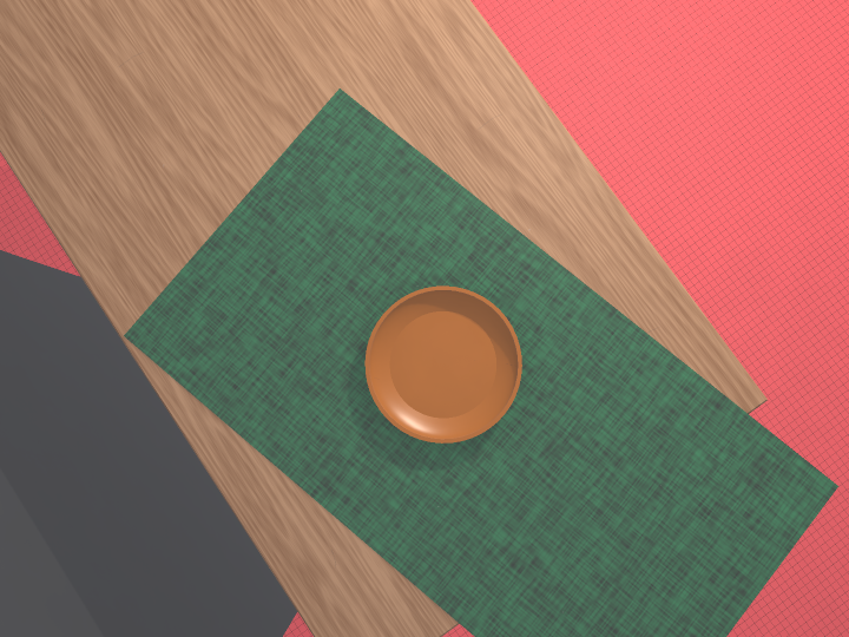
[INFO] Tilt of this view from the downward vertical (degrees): 6
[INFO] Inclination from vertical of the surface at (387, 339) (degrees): 63
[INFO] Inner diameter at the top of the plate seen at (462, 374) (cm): 15.1
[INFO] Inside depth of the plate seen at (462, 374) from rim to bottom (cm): 1.5
